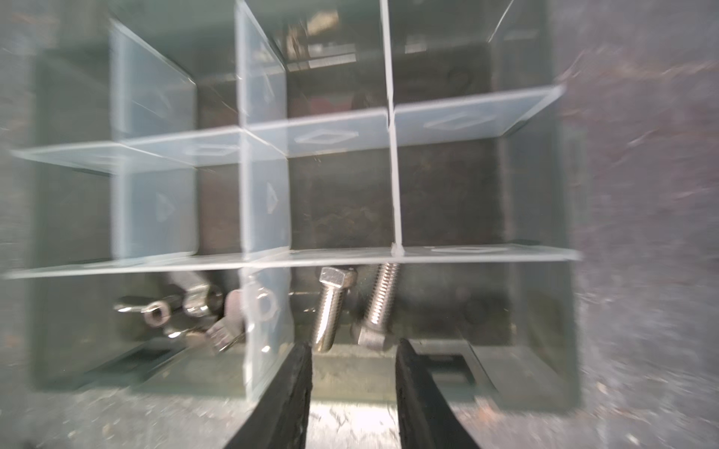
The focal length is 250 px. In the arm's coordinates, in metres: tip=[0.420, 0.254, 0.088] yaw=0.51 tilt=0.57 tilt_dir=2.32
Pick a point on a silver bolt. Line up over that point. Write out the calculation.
Silver bolt: at (338, 279)
Where the gripper would land: (365, 312)
Error right in the image ≈ -0.016 m
Error up in the image ≈ 0.019 m
Image right, in the arm's axes = (cos(yaw), sin(yaw)) = (cos(0.51), sin(0.51)) = (0.873, 0.488)
Image up, in the arm's axes = (-sin(yaw), cos(yaw)) = (-0.488, 0.873)
Move = error right × image right + error up × image up = -0.016 × (0.873, 0.488) + 0.019 × (-0.488, 0.873) = (-0.023, 0.009) m
Target = tip + move = (0.420, 0.254) + (-0.023, 0.009) = (0.397, 0.263) m
Distance to move = √((-0.023)² + 0.009²) = 0.025 m
Lined up already (within 0.02 m)? 0.025 ≥ 0.02, so no
